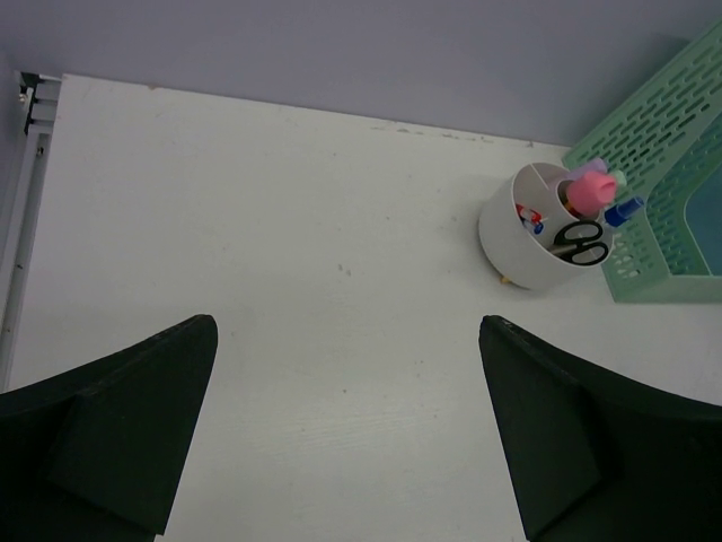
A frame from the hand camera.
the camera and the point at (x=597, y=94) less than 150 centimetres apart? Yes.
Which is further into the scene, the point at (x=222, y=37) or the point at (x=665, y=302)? The point at (x=665, y=302), I'd say.
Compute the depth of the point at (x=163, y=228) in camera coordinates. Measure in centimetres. The camera is 44.7 centimetres from the point at (x=163, y=228).
